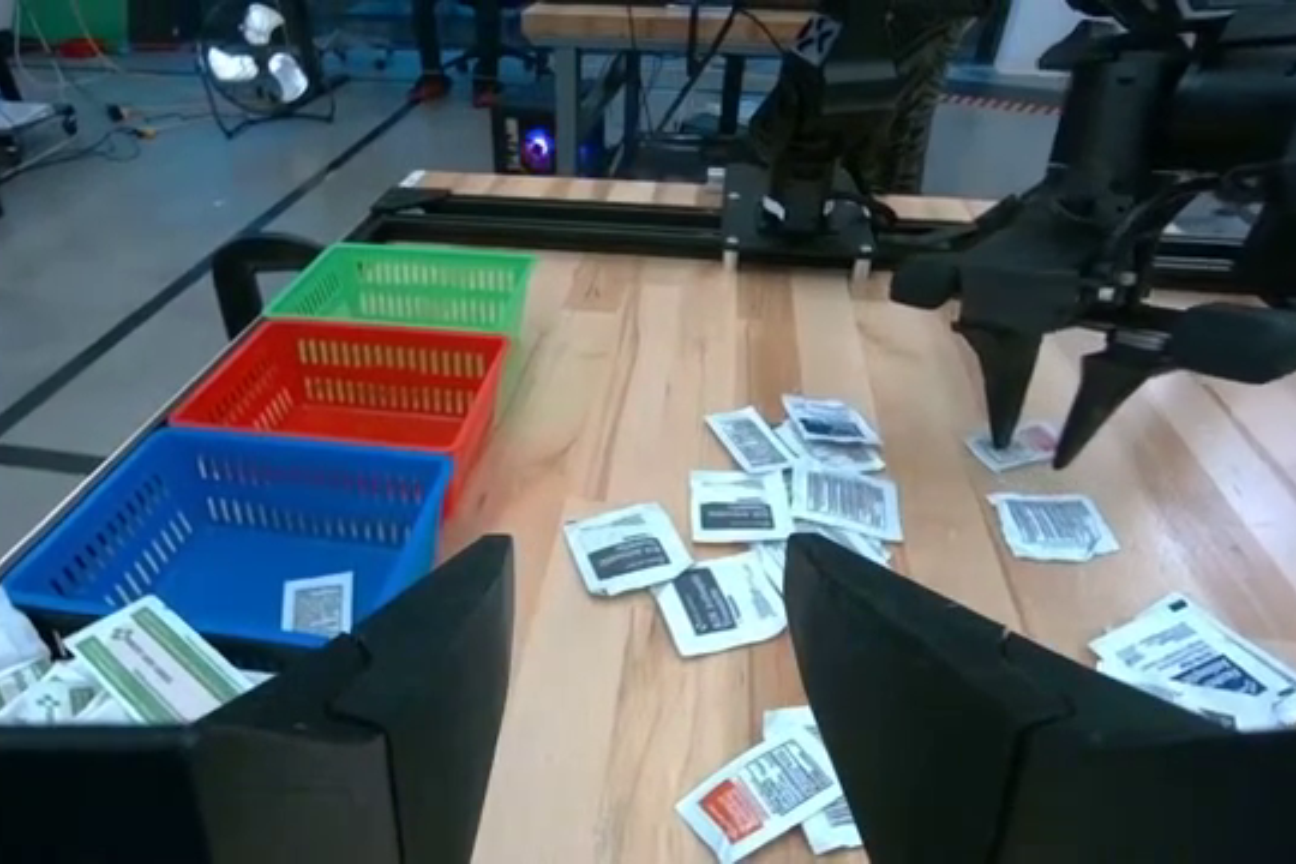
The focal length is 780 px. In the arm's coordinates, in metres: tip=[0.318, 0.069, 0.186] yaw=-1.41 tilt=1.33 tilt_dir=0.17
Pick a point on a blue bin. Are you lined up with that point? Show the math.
Blue bin: pixel (229, 514)
Going straight down, the gripper lands: below the image
Offset right in the image ≈ -0.200 m
Offset up in the image ≈ 0.228 m
Image right, in the arm's axes = (cos(yaw), sin(yaw)) = (cos(-1.41), sin(-1.41)) = (0.160, -0.987)
Image up, in the arm's axes = (-sin(yaw), cos(yaw)) = (0.987, 0.160)
Move = offset right * image right + offset up * image up = -0.200 * (0.160, -0.987) + 0.228 * (0.987, 0.160) = (0.193, 0.234) m
New position = tip + move = (0.318, 0.069) + (0.193, 0.234) = (0.511, 0.303) m
Distance to move = sqrt(0.193^2 + 0.234^2) = 0.303 m
Lined up (within 0.02 m)? 0.303 >= 0.02, so no
